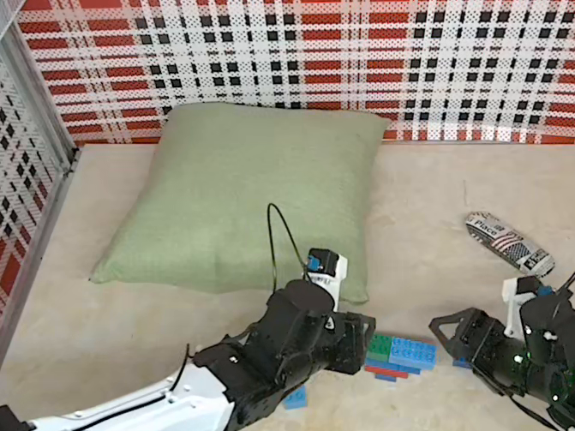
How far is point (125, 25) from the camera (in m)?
1.066
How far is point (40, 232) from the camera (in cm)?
117.1
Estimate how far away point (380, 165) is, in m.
1.171
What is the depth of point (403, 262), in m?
1.052
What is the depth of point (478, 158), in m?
1.248
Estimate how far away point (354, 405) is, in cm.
91.1
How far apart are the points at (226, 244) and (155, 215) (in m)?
0.132
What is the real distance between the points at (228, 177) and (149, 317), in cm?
25.6
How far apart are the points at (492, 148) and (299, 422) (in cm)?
68.2
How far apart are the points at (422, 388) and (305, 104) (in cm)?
58.8
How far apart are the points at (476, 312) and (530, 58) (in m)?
0.568
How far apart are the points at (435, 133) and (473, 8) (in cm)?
28.8
